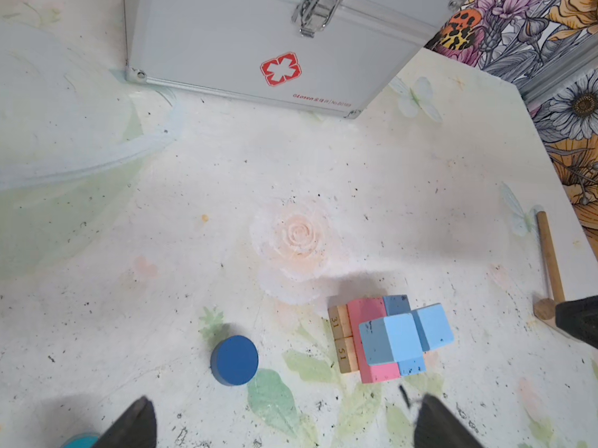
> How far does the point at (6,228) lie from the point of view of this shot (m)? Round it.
0.22 m
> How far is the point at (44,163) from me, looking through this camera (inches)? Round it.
9 in
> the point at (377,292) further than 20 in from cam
Nope
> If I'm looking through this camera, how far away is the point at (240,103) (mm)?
348 mm
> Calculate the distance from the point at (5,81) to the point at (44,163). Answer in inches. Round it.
3 in
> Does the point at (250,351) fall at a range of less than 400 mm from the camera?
Yep
